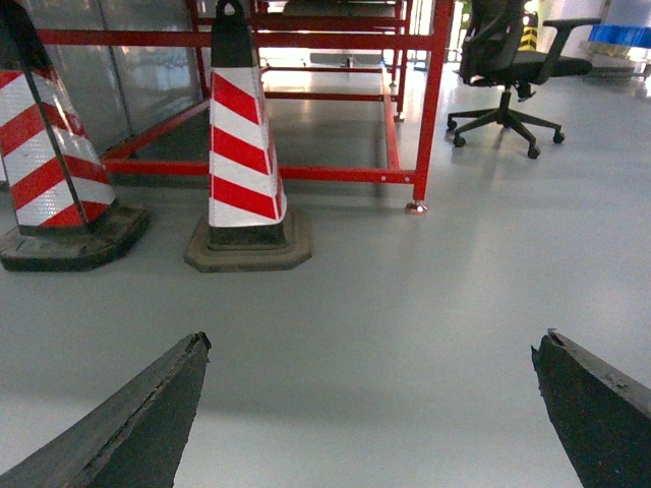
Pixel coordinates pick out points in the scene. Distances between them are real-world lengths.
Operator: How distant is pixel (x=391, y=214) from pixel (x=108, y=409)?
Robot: Around 1.436m.
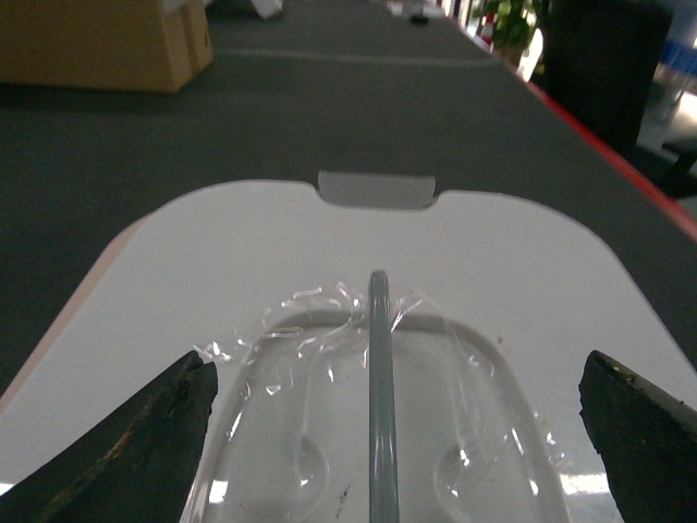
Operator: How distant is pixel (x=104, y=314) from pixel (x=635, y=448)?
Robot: Around 0.175m.
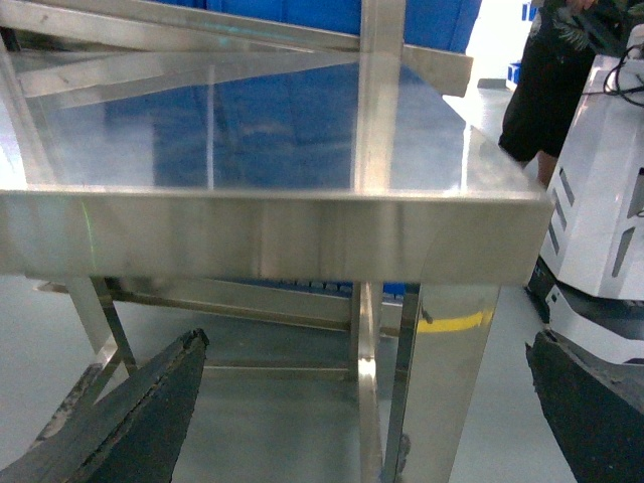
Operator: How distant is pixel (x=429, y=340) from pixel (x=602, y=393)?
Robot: Around 0.134m.
